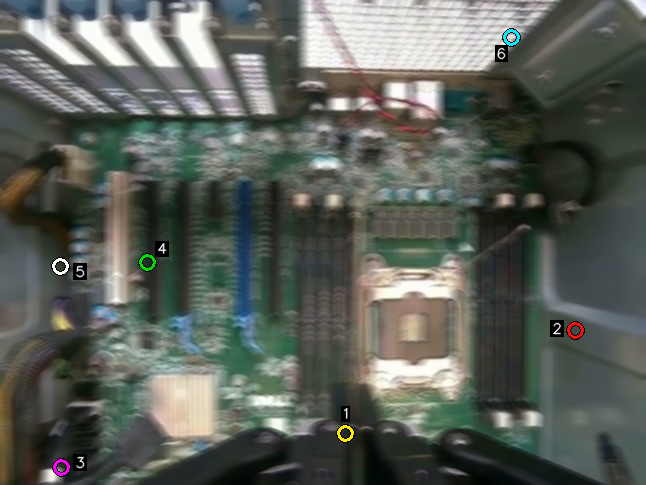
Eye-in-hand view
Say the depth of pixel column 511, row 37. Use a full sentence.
The depth of pixel column 511, row 37 is 20.3 cm.
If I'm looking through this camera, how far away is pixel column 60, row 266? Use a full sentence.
Measured from the camera, pixel column 60, row 266 is 26.1 cm away.
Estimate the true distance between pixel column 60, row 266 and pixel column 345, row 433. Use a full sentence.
Between pixel column 60, row 266 and pixel column 345, row 433, the distance is 24.0 cm.
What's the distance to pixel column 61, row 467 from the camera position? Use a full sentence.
Pixel column 61, row 467 appears at a camera distance of 22.7 cm.
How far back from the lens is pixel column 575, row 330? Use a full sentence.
Measured from the camera, pixel column 575, row 330 is 24.9 cm away.
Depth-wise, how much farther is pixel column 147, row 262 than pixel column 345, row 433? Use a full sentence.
The depth of pixel column 147, row 262 minus the depth of pixel column 345, row 433 comes out to 15.8 cm.
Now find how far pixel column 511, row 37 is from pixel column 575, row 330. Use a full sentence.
Pixel column 511, row 37 lies at a distance from pixel column 575, row 330 of about 17.9 cm.
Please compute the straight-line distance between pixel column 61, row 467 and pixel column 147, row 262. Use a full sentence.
The segment joining pixel column 61, row 467 and pixel column 147, row 262 has a length of 12.8 cm.
